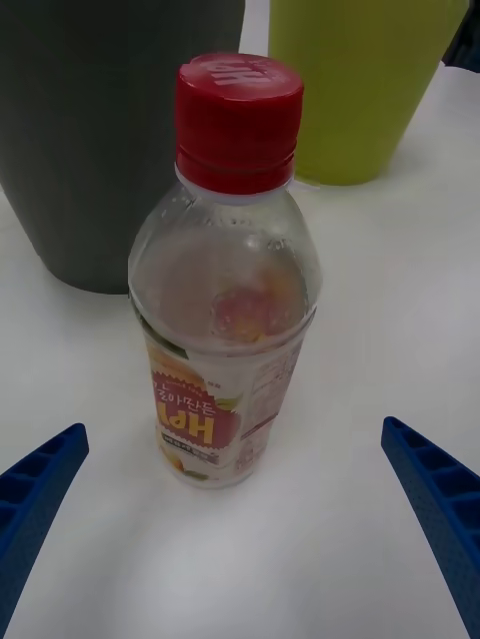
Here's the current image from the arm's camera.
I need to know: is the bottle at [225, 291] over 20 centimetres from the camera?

No.

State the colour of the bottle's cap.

The cap is red.

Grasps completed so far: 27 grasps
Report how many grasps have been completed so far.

27 grasps

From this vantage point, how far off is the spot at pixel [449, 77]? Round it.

68 centimetres.

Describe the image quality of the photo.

The image is slightly soft and grainy, with fine details smeared.

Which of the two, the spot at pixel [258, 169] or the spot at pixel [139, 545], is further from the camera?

The spot at pixel [139, 545].

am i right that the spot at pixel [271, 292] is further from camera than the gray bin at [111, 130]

No.

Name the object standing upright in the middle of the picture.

A plastic drink bottle

